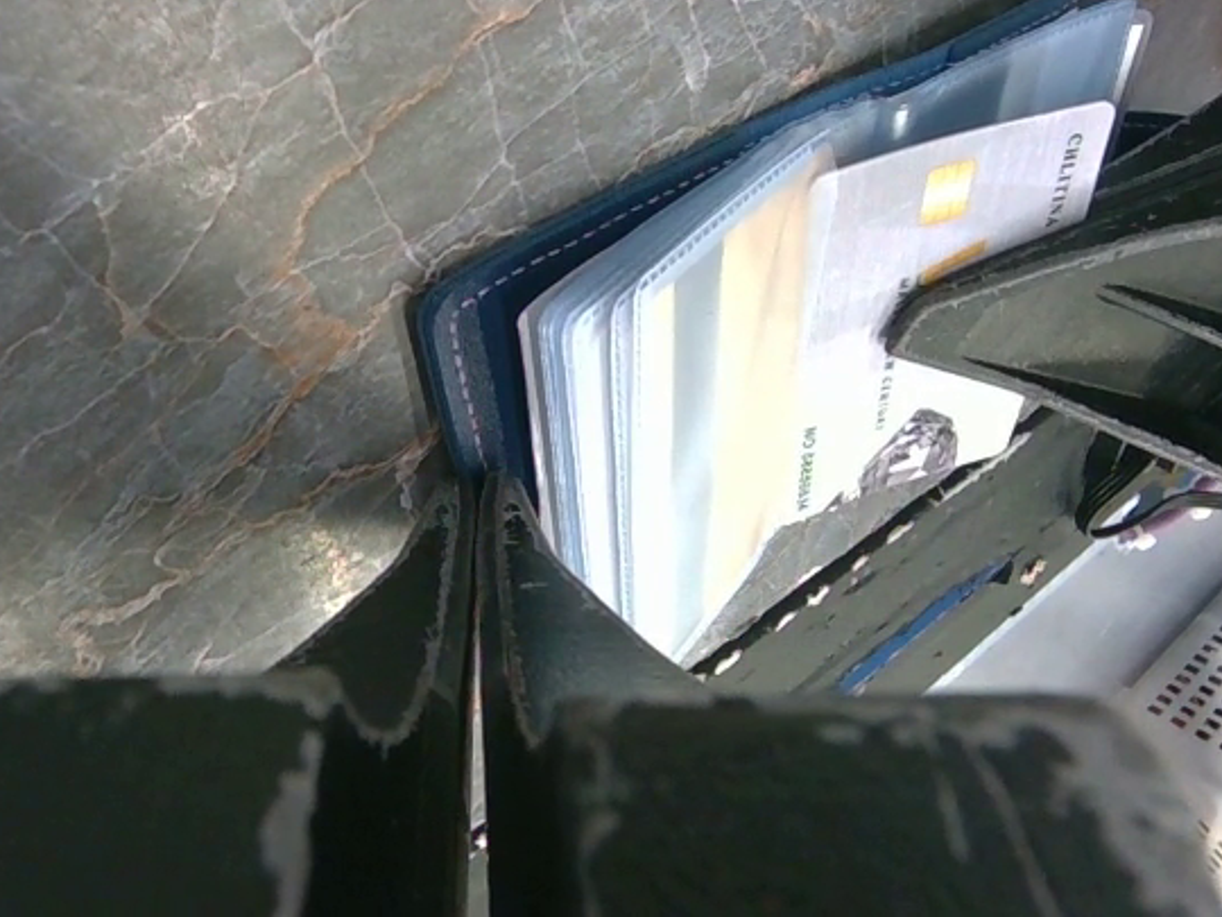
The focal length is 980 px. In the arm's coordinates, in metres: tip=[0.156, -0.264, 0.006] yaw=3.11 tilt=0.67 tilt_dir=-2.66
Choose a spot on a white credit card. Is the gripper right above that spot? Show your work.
White credit card: pixel (956, 198)
Where the gripper would land: (464, 488)
Gap right in the image: about 0.089 m
Gap up in the image: about 0.032 m
Image right, in the arm's axes = (cos(yaw), sin(yaw)) = (cos(3.11), sin(3.11)) = (-1.000, 0.032)
Image up, in the arm's axes = (-sin(yaw), cos(yaw)) = (-0.032, -1.000)
Move = gap right * image right + gap up * image up = 0.089 * (-1.000, 0.032) + 0.032 * (-0.032, -1.000) = (-0.090, -0.029) m
Target = tip + move = (0.156, -0.264) + (-0.090, -0.029) = (0.066, -0.293) m
Distance to move = sqrt((-0.090)^2 + (-0.029)^2) = 0.095 m
Lined up (within 0.02 m)? 0.095 >= 0.02, so no
